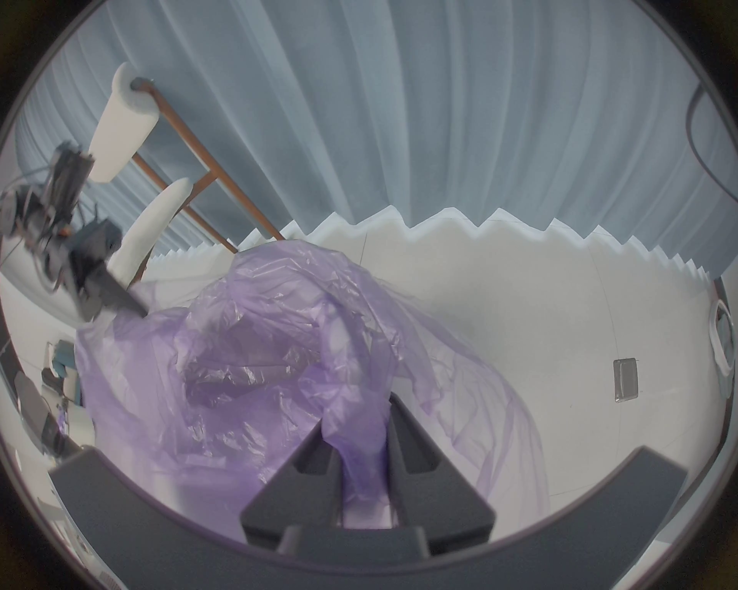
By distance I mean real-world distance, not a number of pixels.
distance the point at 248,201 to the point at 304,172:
207 mm
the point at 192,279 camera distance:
849 mm
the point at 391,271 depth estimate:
586 mm
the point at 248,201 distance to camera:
552 mm
